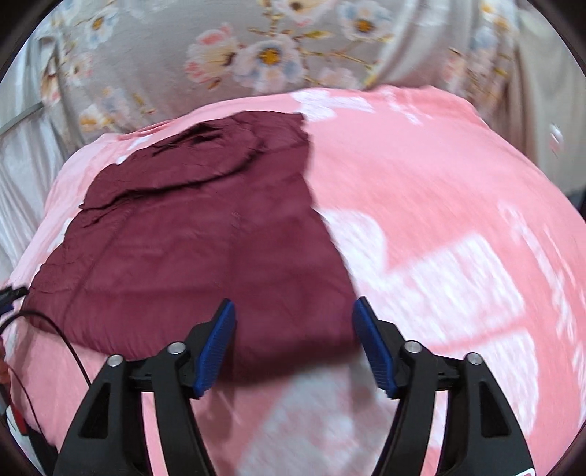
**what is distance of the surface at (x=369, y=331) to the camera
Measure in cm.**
9.0cm

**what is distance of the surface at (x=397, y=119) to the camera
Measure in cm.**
41.3cm

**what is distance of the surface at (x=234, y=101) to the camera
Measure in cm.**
60.0cm

